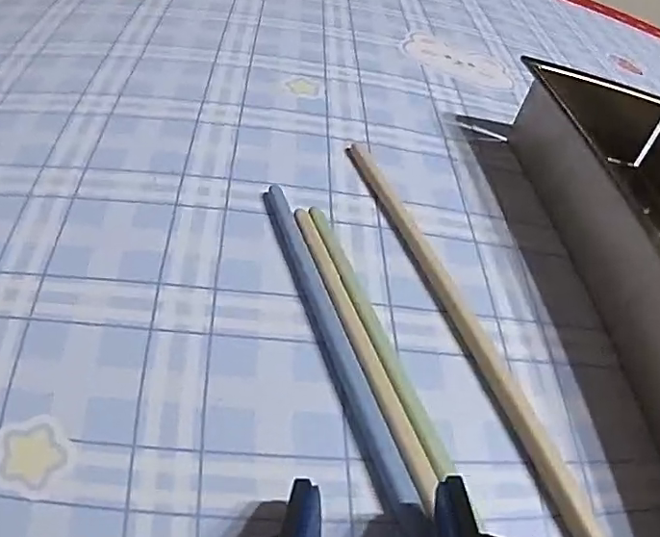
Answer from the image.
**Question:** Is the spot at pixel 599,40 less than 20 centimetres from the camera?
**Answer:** No

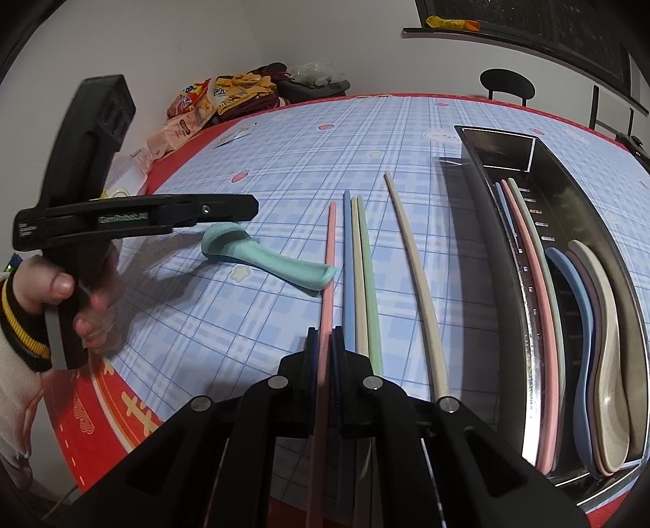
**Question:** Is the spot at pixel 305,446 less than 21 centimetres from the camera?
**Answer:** Yes

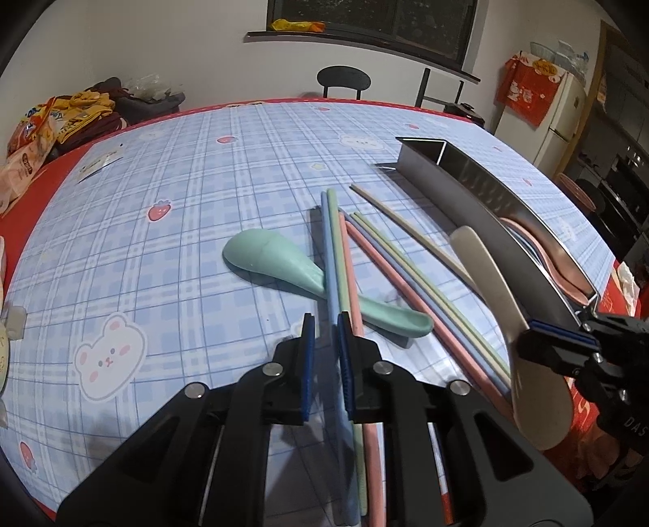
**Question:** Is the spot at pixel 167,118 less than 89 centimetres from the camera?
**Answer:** Yes

